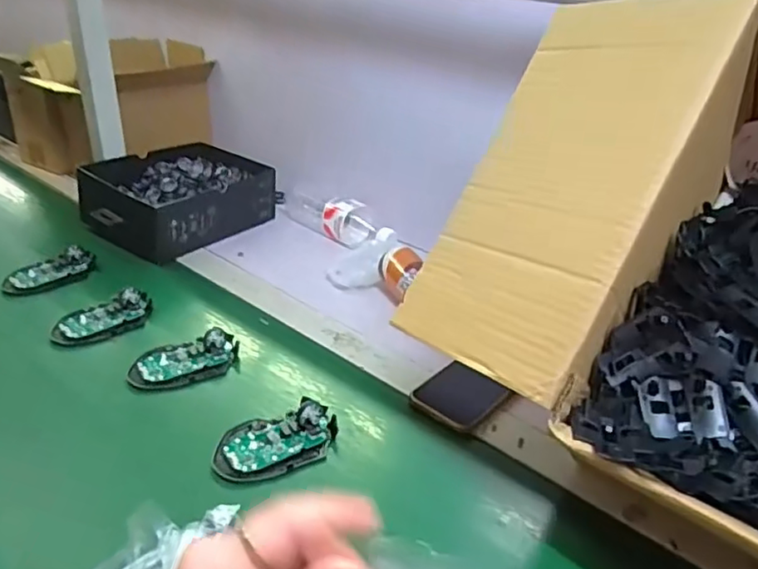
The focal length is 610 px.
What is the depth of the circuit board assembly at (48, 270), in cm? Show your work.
Edge pixels: (5, 293), (94, 254)
Physical span ≈ 12.9 cm
Apparent span = √((94 - 5)² + (293 - 254)²) = 97 px
Depth = focal length × physical span / apparent span = 610 × 12.9 / 97 = 81.1 cm
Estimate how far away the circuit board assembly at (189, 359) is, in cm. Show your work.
Edge pixels: (127, 383), (239, 342)
Physical span ≈ 12.8 cm
Apparent span = √((239 - 127)² + (383 - 342)²) = 119 px
Depth = focal length × physical span / apparent span = 610 × 12.8 / 119 = 65.6 cm
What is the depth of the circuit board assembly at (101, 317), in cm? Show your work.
Edge pixels: (53, 343), (151, 299)
Physical span ≈ 12.6 cm
Apparent span = √((151 - 53)² + (343 - 299)²) = 107 px
Depth = focal length × physical span / apparent span = 610 × 12.6 / 107 = 71.8 cm
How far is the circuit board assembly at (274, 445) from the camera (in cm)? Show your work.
Edge pixels: (212, 469), (336, 417)
Physical span ≈ 12.5 cm
Apparent span = √((336 - 212)² + (469 - 417)²) = 134 px
Depth = focal length × physical span / apparent span = 610 × 12.5 / 134 = 56.9 cm
